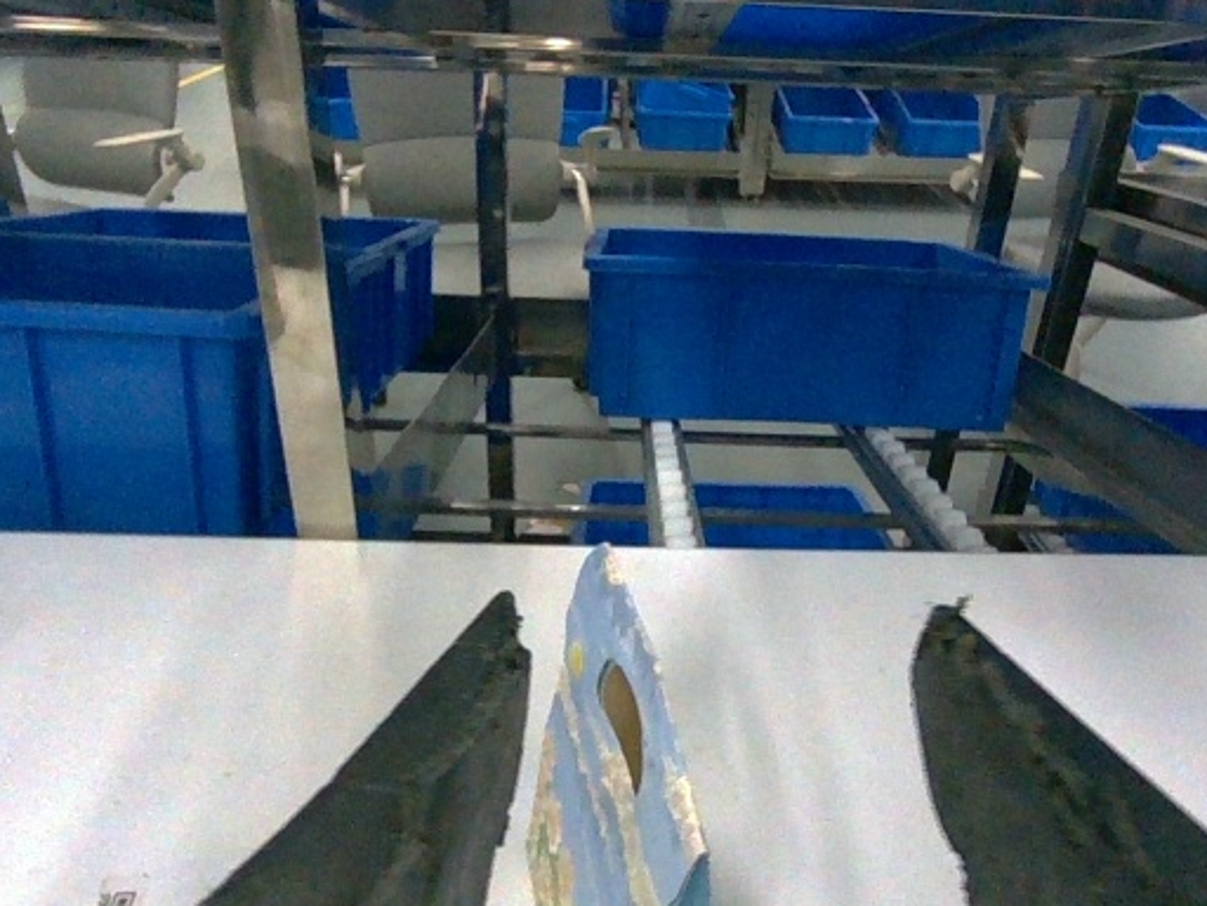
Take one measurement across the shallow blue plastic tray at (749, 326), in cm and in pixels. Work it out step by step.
True size ≈ 43.7 cm
Endpoints: (590, 321), (1019, 336)
Apparent size = √((1019 − 590)² + (336 − 321)²) = 429 px
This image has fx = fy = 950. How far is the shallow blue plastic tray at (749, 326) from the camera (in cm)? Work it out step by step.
Distance from the camera = focal length × true size / apparent size = 950 × 43.7 / 429 = 96.8 cm
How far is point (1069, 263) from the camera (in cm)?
114.0
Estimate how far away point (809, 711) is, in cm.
47.1
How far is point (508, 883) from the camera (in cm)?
38.5
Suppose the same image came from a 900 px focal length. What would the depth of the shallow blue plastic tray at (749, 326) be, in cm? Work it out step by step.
Distance from the camera = focal length × true size / apparent size = 900 × 43.7 / 429 = 91.7 cm
